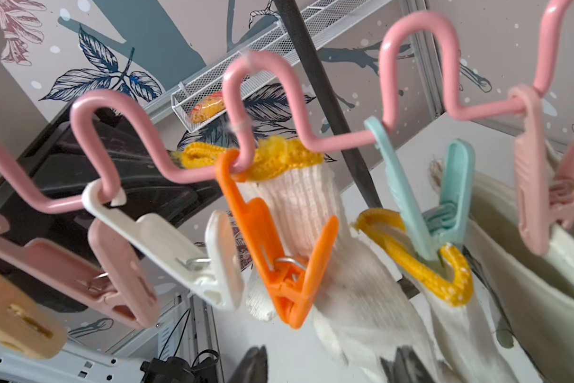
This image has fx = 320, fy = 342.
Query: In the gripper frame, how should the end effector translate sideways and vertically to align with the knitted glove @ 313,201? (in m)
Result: left by 0.006, up by 0.029
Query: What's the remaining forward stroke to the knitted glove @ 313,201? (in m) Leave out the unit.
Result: 0.038
